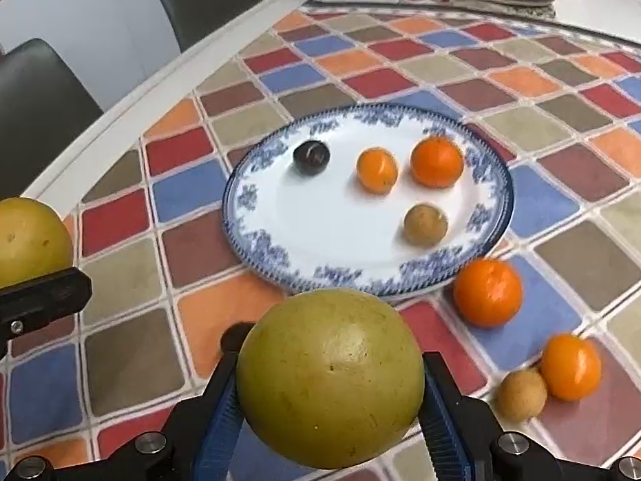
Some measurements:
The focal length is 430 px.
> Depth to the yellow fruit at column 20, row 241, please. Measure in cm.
12.4 cm
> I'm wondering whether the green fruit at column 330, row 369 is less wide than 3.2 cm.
no
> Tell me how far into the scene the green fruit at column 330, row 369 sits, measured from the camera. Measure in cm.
9.3 cm
